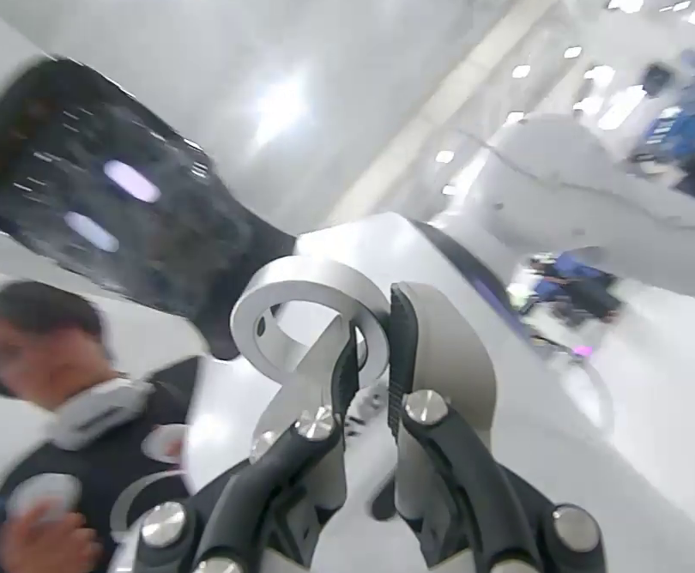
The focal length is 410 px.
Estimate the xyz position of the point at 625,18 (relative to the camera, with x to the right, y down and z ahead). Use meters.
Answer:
(3.326, -3.202, 4.733)

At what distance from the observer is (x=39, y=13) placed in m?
3.19

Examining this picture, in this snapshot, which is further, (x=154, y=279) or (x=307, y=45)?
(x=307, y=45)

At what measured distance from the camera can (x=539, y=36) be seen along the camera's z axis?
184.97 inches

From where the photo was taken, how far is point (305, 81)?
4.26 metres

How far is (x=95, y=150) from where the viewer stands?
325mm

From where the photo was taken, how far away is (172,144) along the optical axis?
1.155 feet

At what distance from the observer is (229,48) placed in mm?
3905

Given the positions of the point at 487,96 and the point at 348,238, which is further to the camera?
the point at 487,96

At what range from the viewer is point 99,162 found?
1.069 ft

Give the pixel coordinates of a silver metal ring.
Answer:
(281, 305)

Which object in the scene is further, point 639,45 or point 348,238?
point 639,45

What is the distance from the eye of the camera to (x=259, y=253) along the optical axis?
383 mm

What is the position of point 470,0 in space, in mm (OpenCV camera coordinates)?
(1358, -3070, 4417)

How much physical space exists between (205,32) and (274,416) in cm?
448.2

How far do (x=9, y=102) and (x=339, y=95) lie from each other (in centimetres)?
459.7

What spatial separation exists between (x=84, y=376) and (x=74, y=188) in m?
0.56

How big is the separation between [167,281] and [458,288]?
0.24 m
